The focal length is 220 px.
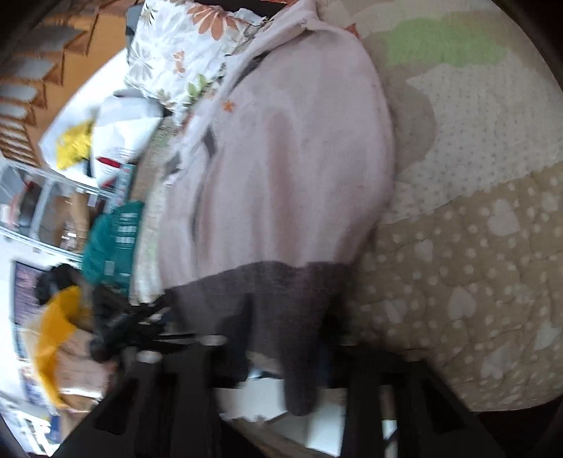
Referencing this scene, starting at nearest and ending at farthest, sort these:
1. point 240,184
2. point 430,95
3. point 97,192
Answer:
point 430,95 → point 240,184 → point 97,192

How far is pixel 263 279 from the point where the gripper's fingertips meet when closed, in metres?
0.017

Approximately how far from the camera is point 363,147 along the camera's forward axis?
9.2cm

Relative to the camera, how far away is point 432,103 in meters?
0.070

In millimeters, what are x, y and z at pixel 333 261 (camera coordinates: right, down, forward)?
(26, 9, 99)

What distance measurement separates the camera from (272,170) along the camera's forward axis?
0.440 ft

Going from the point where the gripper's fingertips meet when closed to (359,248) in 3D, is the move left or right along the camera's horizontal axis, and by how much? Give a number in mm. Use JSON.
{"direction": "right", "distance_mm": 37}

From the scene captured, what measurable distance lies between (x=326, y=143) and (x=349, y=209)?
0.041 meters

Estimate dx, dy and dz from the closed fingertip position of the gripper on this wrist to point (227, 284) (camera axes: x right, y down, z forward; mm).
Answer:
(-40, -4, 32)

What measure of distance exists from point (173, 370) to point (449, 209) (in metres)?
0.123

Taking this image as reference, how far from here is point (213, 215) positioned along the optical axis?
0.185 meters

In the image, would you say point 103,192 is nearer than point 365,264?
No

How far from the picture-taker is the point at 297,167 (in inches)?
4.83

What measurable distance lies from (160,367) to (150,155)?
0.940 metres

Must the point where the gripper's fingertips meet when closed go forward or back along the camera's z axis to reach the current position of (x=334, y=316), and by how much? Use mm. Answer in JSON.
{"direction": "back", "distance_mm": 27}

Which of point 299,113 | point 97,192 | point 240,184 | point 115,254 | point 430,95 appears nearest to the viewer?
point 430,95

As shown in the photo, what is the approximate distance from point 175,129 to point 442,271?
2.454ft

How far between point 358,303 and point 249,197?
3.97 inches

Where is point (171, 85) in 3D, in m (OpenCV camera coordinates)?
(-0.324, -0.478, 0.466)

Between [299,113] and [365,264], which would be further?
[299,113]

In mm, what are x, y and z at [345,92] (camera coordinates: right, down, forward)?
(40, -90, 102)

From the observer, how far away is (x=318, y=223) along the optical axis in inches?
4.11

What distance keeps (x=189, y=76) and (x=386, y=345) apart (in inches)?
27.09

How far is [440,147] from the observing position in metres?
0.069

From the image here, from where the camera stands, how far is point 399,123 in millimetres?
85

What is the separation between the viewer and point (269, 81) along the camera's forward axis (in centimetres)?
17.0
